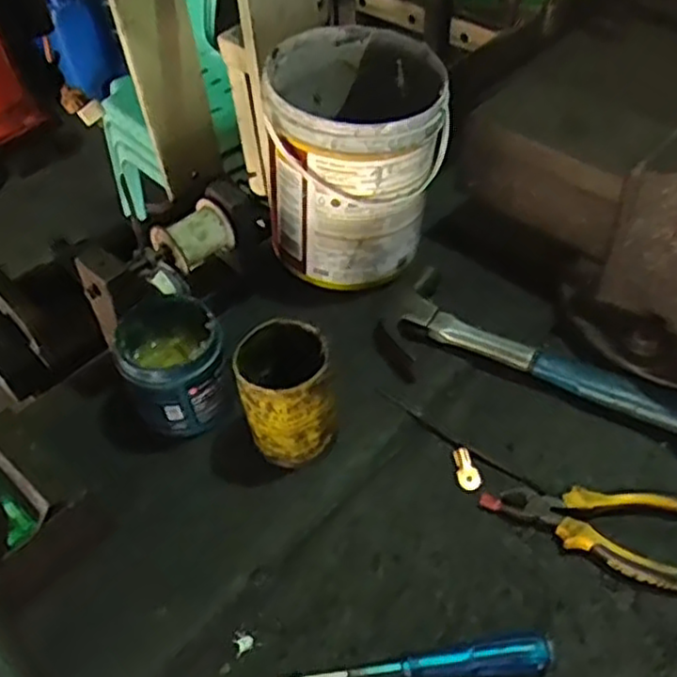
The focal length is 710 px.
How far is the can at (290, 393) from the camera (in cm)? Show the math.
Edge pixels: (271, 319), (305, 463)
True size ≈ 12.7 cm
Size in pixels = √((305 - 271)² + (463 - 319)²) = 148 px
Depth = focal length · true size / size in pixels = 710 · 12.7 / 148 = 60.9 cm
